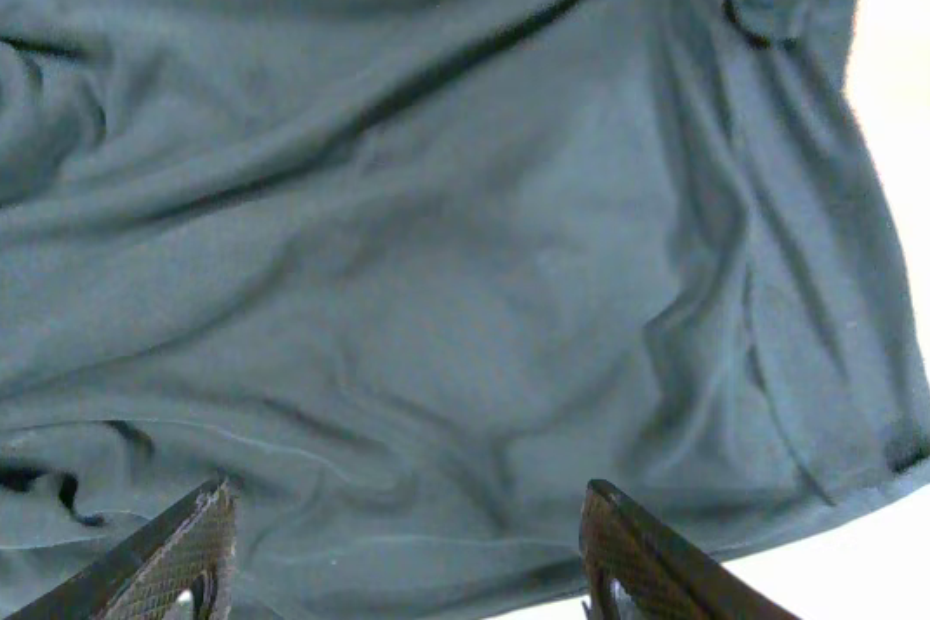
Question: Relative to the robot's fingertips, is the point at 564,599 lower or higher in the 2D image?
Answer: lower

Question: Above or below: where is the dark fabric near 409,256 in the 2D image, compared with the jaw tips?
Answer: above

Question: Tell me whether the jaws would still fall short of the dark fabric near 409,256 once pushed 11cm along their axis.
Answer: yes

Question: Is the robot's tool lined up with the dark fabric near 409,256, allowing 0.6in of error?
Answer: no

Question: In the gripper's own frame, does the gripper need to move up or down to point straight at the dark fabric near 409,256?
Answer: down

